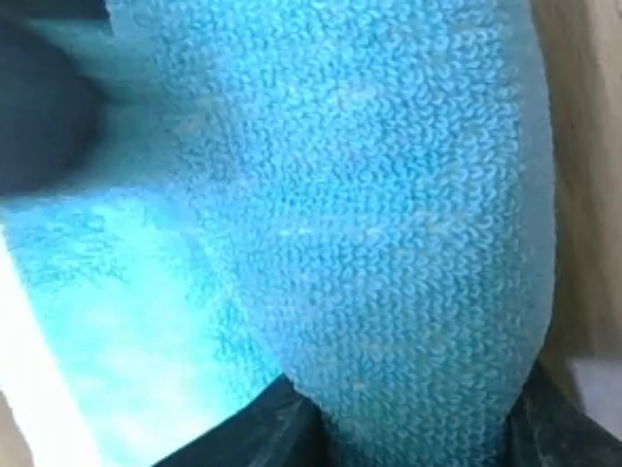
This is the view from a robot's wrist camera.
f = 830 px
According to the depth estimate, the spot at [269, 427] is 4.1 in from the camera.
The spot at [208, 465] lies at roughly 3.6 in from the camera.
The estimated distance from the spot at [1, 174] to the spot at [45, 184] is 0.2 in.
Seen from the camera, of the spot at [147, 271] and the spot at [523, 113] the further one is the spot at [147, 271].
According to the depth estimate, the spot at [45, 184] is 3.5 in from the camera.
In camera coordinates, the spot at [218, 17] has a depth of 4.1 in.
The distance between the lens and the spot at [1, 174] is 3.4 in.
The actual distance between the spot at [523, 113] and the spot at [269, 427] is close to 2.0 in.
